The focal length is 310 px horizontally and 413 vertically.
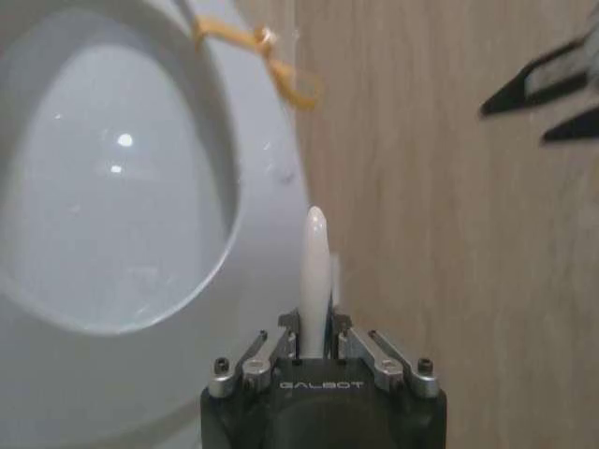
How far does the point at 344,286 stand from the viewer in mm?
739

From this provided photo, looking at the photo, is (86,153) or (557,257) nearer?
(86,153)

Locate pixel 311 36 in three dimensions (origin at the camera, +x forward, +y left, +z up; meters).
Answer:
(0.943, -0.032, 0.452)

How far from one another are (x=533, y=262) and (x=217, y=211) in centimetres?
46.2

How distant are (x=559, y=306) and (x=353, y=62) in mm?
597

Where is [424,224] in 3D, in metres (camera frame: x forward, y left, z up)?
(0.594, -0.244, 0.005)

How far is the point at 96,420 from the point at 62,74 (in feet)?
0.827

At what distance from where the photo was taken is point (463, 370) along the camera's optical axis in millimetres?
514

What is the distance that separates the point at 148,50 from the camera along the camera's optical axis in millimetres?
363

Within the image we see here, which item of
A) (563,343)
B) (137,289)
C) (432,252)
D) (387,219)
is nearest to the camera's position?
(137,289)

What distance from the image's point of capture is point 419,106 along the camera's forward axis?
0.623 meters

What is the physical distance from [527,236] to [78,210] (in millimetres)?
583

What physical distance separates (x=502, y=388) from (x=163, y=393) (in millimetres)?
492

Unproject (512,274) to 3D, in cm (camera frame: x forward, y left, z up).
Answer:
(46.9, -33.3, -5.5)

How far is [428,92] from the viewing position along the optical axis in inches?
24.03

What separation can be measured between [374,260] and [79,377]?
22.62 inches

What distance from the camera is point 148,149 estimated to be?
33.5 cm

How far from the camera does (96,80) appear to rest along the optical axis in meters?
0.319

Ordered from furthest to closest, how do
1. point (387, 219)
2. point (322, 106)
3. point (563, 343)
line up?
point (322, 106) → point (387, 219) → point (563, 343)

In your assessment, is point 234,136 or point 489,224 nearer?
point 234,136

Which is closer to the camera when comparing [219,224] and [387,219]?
[219,224]

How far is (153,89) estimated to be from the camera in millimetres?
355

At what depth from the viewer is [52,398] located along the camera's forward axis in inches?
7.57
